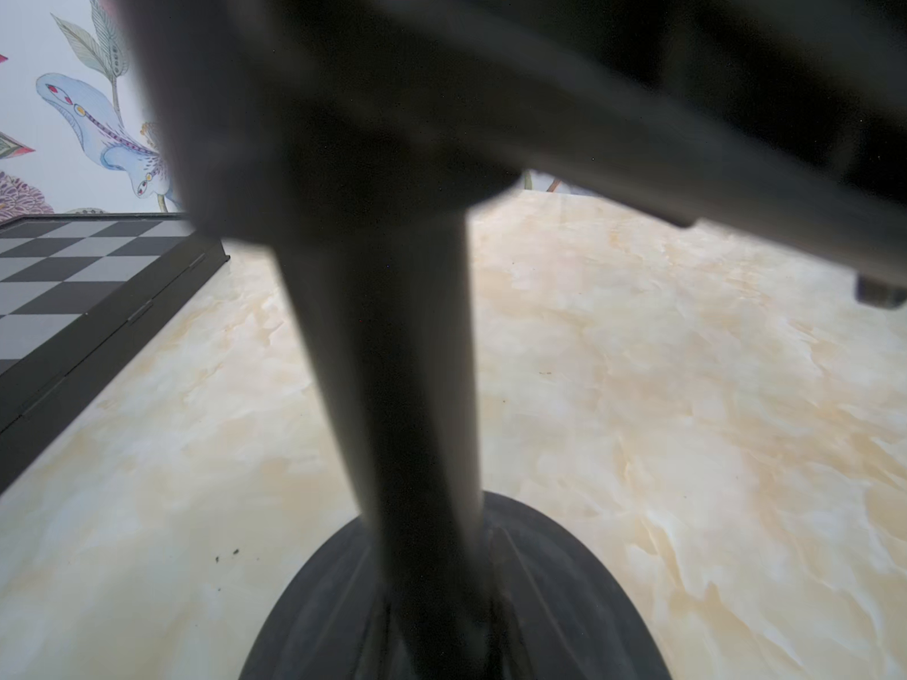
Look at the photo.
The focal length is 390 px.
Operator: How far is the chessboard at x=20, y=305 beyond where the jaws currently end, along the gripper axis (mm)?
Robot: Approximately 119 millimeters.
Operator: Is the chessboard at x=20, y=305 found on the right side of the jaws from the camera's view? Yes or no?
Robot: no
